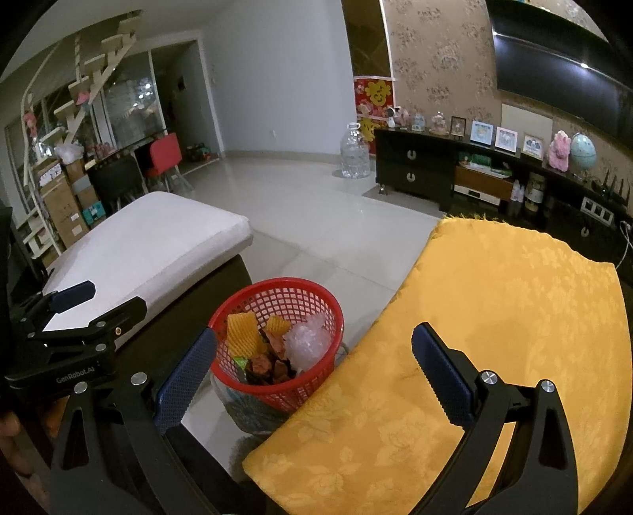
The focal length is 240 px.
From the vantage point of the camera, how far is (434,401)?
0.225 meters

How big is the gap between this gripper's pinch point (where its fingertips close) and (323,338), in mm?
248

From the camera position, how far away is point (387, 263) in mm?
1016

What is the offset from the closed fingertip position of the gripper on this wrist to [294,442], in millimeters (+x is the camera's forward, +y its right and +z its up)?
(84, -24, -163)

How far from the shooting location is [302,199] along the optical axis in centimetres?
163.4

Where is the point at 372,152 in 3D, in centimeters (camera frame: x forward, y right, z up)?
(183.8, 47.0, 88.6)

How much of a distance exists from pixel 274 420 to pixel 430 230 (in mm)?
1130

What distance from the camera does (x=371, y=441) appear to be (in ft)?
0.670

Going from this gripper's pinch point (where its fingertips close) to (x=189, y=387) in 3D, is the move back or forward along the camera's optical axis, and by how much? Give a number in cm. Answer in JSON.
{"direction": "back", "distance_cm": 5.3}

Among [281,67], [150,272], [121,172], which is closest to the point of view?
[150,272]

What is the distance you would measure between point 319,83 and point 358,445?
2.369 metres

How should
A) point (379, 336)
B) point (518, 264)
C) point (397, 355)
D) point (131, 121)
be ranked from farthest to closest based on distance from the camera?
1. point (131, 121)
2. point (518, 264)
3. point (379, 336)
4. point (397, 355)

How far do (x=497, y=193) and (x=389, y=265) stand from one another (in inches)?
31.13

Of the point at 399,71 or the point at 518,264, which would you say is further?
the point at 399,71

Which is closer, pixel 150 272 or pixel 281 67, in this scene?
pixel 150 272

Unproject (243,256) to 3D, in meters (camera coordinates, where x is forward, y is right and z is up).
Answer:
(1.200, -0.361, 0.017)

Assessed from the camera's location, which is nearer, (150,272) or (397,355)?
(397,355)

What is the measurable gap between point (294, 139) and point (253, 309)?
2.402m

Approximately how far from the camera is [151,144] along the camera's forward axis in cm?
167.6

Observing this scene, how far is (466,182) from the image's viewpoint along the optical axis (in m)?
1.137

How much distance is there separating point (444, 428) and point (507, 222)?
4.334ft

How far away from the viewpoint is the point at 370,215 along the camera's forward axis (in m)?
1.347

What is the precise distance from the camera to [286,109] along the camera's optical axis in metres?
2.181

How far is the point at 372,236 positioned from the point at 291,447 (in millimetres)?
1073

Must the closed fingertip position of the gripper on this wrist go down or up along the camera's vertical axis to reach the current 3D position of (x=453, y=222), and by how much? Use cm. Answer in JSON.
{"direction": "up", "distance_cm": 12.5}

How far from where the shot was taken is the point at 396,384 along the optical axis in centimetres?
25.5

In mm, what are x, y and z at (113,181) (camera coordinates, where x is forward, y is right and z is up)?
(1572, -1838, 718)
